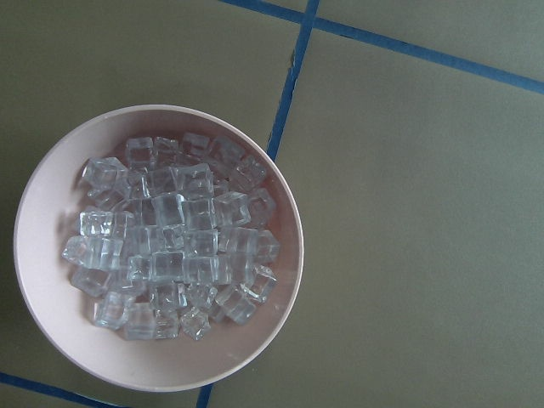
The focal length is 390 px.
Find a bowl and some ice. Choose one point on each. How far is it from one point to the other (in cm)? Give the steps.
Bowl: at (182, 363), depth ~ 31.0 cm
Ice: at (195, 325), depth ~ 33.2 cm
Gap in the image plane ~ 2.4 cm
Depth gap = 33.2 - 31.0 = 2.2 cm
Distance = sqrt(gap in the image plane**2 + depth gap**2) = sqrt(2.4**2 + 2.2**2) = 3.3 cm
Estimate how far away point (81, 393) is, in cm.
38.1
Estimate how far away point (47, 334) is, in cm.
27.6
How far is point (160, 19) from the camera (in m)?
0.357
